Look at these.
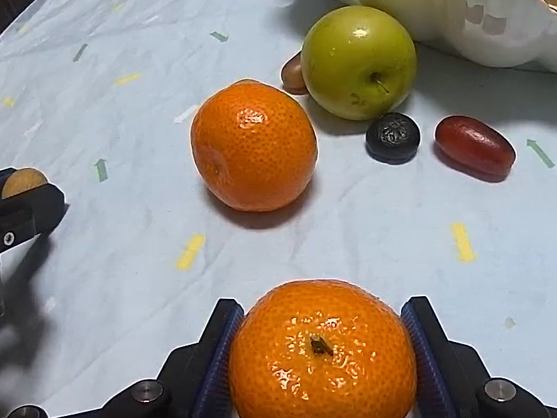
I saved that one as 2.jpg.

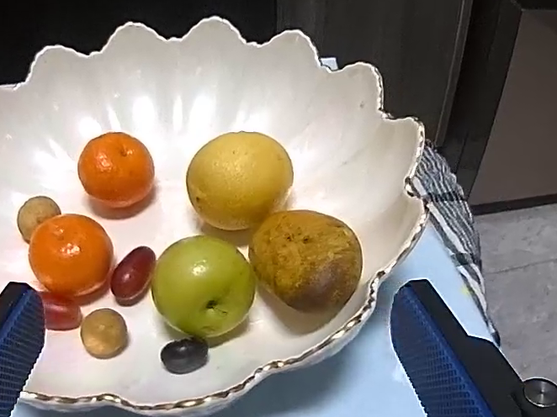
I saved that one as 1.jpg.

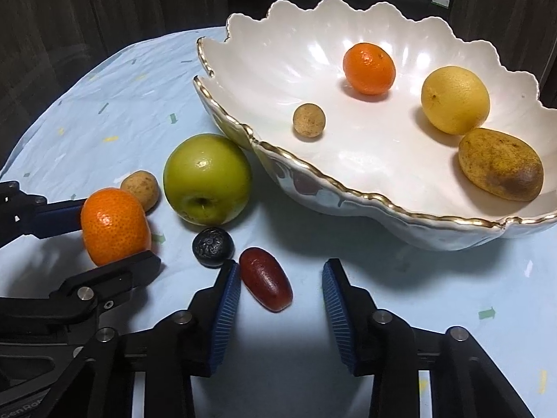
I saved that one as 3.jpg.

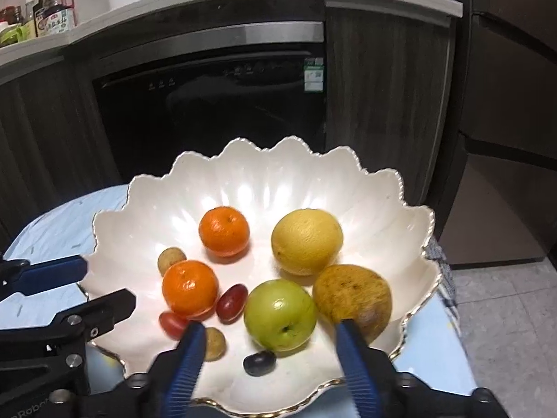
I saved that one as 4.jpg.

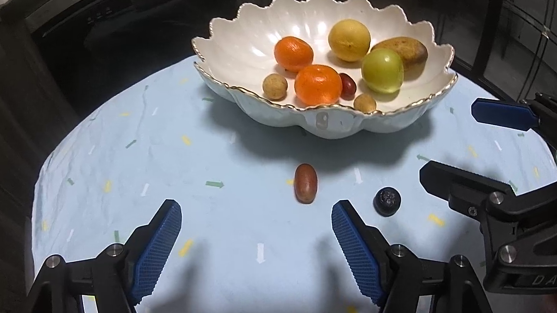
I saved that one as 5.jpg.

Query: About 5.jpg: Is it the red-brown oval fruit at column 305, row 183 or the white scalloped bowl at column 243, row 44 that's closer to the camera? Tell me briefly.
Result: I'd say the red-brown oval fruit.
